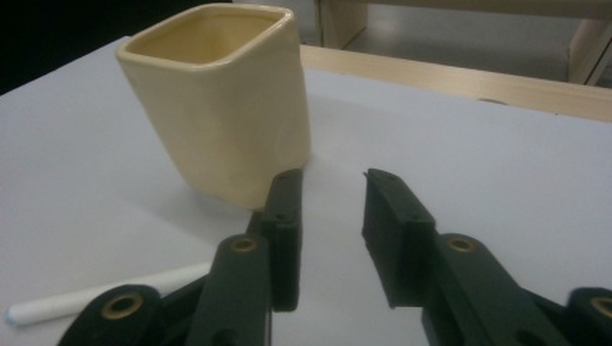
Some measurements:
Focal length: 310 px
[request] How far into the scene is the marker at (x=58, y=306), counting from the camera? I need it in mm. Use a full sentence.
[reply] The distance between the lens and the marker at (x=58, y=306) is 185 mm.
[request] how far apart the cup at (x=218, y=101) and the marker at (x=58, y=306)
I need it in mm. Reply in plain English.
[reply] Straight-line distance, the cup at (x=218, y=101) to the marker at (x=58, y=306): 156 mm.
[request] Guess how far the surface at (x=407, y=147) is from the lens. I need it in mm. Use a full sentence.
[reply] Relative to the camera, the surface at (x=407, y=147) sits at a depth of 255 mm.
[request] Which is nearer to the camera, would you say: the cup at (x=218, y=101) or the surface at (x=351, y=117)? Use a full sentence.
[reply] When the cup at (x=218, y=101) and the surface at (x=351, y=117) are compared by distance to the camera, the closer is the cup at (x=218, y=101).
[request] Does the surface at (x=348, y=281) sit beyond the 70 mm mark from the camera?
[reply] Yep
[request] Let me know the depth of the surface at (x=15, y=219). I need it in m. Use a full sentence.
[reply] From the viewpoint of this photo, the surface at (x=15, y=219) is 0.242 m away.
